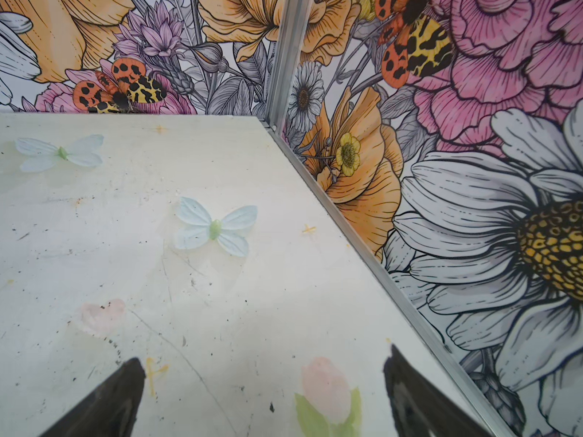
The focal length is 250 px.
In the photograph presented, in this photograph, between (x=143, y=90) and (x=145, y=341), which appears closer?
(x=145, y=341)

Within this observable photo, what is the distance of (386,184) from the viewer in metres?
0.367

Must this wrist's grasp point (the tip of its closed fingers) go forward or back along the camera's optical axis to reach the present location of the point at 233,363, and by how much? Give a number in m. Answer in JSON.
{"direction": "forward", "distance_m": 0.101}

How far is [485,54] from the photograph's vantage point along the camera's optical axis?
0.258m

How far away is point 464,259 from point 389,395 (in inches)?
9.99

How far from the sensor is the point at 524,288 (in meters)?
0.253

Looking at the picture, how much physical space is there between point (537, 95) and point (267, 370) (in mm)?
311

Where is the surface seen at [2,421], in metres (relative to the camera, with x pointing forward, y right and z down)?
(0.129, -0.184, 0.120)

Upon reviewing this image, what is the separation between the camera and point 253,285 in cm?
24.8

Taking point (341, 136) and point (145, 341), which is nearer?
point (145, 341)

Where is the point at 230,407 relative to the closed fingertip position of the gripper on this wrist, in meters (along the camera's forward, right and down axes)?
(0.081, -0.034, 0.077)

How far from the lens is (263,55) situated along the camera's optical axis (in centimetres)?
49.6

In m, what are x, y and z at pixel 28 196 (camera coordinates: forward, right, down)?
(0.245, -0.297, -0.024)

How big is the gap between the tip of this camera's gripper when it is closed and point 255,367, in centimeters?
12.3

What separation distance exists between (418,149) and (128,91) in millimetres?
481

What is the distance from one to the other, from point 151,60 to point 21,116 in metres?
0.213

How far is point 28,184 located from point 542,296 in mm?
543

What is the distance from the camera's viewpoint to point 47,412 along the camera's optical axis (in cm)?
13.9

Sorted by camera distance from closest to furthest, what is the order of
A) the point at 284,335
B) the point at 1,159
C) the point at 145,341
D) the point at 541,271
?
the point at 145,341 → the point at 284,335 → the point at 541,271 → the point at 1,159

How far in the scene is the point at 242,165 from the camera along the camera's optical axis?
1.275 ft

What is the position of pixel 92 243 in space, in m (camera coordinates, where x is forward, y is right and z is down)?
(0.228, -0.205, 0.024)

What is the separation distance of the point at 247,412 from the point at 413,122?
0.338 m

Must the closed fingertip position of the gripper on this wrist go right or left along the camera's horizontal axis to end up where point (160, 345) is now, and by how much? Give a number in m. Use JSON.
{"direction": "left", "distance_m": 0.096}

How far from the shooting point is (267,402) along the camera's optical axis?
18.2 centimetres

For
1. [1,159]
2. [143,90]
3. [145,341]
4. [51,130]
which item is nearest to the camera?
[145,341]

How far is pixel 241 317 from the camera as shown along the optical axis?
0.222 meters
